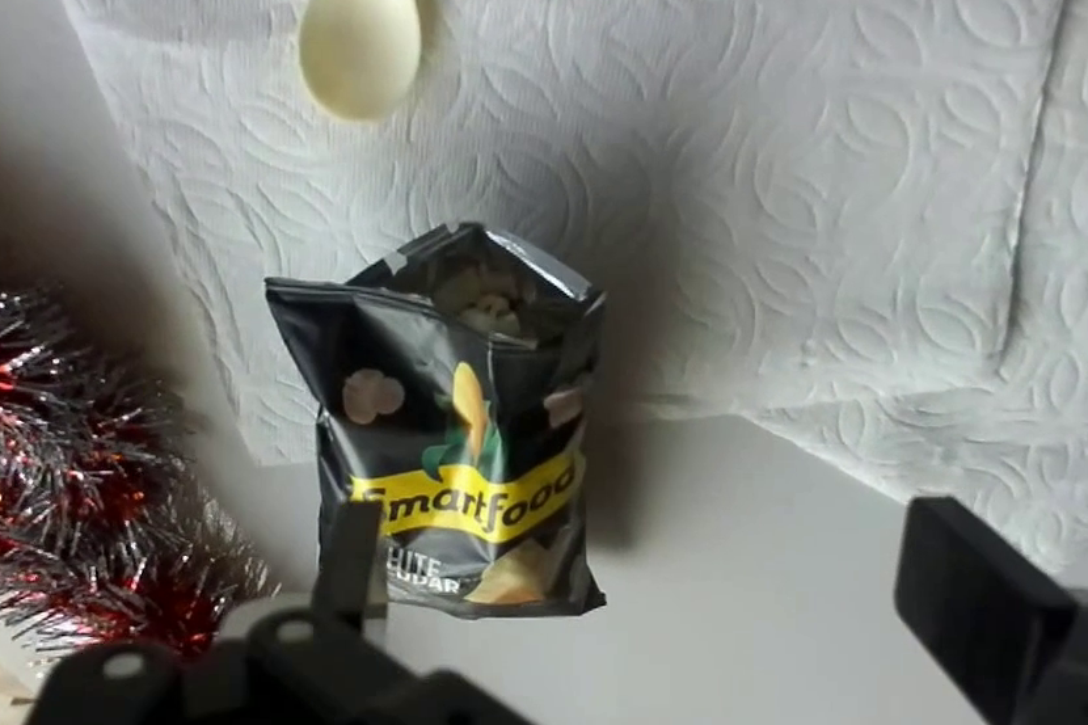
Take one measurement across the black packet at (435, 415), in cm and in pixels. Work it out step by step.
Real span ≈ 12.3 cm
Opposite edges: (435, 230), (435, 607)
Span in the image = 607 - 230 = 377 px
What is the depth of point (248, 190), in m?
0.316
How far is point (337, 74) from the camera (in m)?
0.285
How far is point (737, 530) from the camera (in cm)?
39.7
